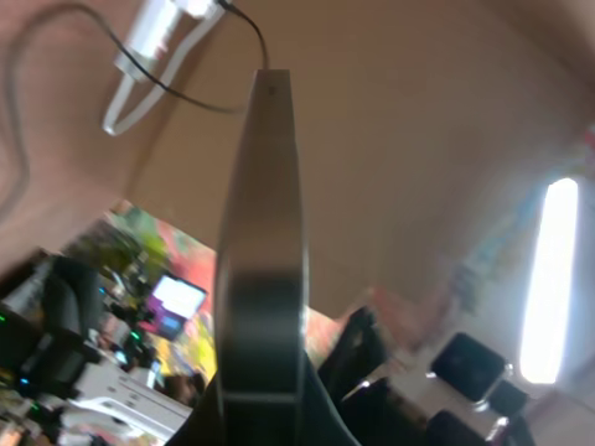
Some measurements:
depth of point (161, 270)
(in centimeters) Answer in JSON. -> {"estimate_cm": 258.8}
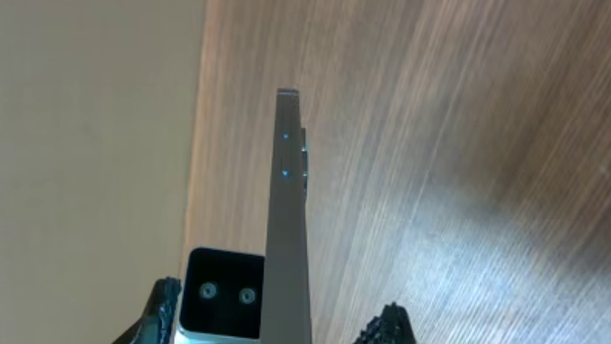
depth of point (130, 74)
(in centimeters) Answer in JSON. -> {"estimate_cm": 48.3}
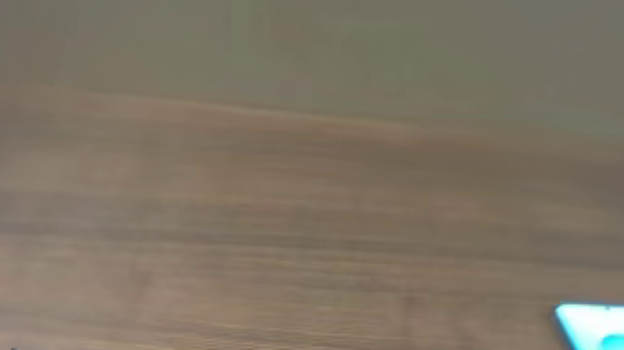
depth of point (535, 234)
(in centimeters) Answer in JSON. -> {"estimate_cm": 47.6}
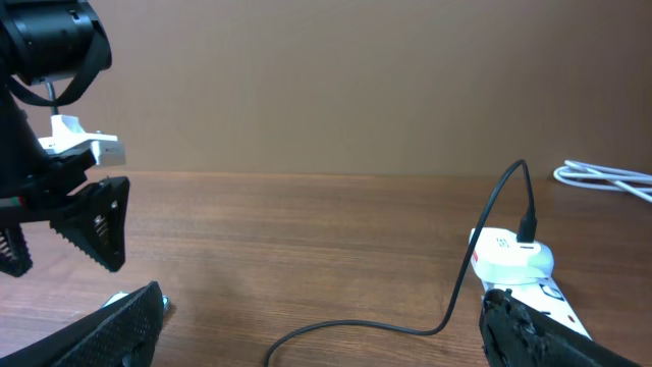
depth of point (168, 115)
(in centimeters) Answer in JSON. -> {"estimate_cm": 65.2}
